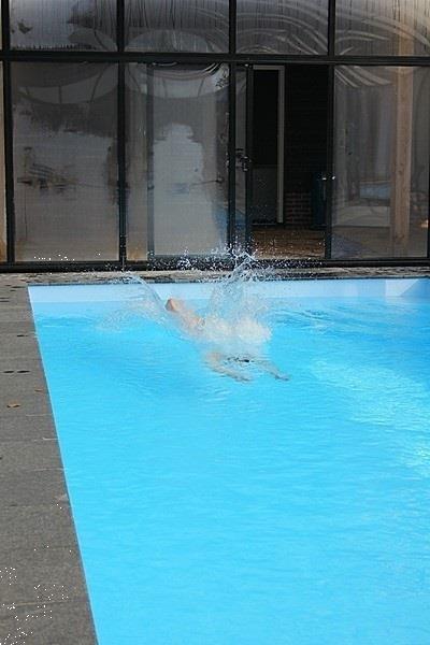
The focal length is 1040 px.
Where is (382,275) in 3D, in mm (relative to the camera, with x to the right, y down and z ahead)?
(1542, -431, 9570)

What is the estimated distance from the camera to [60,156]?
9609mm

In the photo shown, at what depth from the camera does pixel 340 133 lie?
32.9 feet

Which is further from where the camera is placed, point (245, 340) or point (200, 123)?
point (200, 123)

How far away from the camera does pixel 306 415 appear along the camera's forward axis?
5410mm

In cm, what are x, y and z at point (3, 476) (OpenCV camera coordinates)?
(-70, 51, 341)

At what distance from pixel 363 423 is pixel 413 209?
5.43 metres

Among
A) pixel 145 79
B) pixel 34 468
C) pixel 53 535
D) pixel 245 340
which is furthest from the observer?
pixel 145 79

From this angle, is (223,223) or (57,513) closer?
(57,513)

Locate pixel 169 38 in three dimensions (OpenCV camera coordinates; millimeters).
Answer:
(-421, -2623, 9570)

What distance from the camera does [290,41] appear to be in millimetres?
9781

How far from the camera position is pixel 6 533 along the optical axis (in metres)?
2.89

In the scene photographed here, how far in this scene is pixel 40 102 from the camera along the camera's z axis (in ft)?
31.2

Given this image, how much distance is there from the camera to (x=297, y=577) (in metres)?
3.27

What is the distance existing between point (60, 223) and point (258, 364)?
12.4 feet

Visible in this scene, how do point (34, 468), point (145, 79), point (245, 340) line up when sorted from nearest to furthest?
1. point (34, 468)
2. point (245, 340)
3. point (145, 79)

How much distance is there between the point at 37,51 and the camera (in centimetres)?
937

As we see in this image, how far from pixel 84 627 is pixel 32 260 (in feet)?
25.2

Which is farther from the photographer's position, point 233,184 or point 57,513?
point 233,184

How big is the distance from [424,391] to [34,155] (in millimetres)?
4992

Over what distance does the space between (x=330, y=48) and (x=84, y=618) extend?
8.28m

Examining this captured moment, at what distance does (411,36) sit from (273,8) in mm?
1380

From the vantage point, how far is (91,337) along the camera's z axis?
24.8ft
